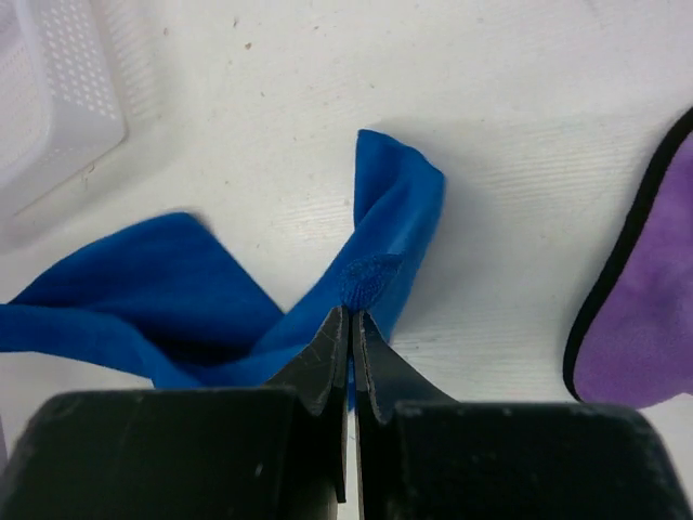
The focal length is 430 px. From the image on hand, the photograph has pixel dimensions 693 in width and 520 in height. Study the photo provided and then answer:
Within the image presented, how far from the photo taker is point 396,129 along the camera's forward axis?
0.331 meters

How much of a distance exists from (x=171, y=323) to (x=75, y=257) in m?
0.135

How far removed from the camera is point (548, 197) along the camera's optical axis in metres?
0.289

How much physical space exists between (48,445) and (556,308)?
30.9 cm

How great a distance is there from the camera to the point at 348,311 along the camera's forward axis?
139 mm

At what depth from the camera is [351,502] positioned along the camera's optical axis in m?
0.113

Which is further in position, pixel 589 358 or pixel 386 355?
pixel 589 358

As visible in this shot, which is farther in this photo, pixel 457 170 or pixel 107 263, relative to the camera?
pixel 107 263

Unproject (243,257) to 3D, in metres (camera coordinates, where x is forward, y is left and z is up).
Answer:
(0.410, 0.108, 0.009)

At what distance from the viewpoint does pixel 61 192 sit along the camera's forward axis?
1.722 ft

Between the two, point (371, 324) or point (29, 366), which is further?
point (29, 366)

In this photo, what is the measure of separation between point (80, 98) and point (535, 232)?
0.423 metres

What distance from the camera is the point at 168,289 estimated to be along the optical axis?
0.423 m

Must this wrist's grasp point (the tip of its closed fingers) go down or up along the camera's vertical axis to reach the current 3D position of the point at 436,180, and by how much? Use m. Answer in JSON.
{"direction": "up", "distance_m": 0.080}

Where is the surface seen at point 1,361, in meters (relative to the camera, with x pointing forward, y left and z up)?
(0.630, 0.530, -0.141)

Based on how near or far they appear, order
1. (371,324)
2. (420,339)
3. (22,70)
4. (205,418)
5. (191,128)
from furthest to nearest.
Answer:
(22,70) > (191,128) > (420,339) > (371,324) > (205,418)

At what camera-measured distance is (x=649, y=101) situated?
259 mm

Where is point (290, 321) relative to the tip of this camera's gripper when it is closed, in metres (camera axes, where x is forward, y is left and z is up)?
(0.223, 0.055, -0.030)

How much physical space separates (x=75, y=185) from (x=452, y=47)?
0.463 metres

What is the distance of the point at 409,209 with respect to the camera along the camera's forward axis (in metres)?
0.307

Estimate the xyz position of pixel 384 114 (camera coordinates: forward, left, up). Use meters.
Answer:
(0.334, -0.023, 0.120)

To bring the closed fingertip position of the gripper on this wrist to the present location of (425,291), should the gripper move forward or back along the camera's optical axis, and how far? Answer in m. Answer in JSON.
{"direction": "forward", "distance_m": 0.185}

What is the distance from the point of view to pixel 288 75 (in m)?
0.369

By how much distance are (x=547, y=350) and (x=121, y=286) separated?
15.84 inches

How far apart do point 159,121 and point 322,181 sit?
0.679 ft

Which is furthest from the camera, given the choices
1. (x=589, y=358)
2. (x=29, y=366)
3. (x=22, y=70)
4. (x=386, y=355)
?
(x=29, y=366)

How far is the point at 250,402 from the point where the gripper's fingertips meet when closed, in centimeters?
11.6
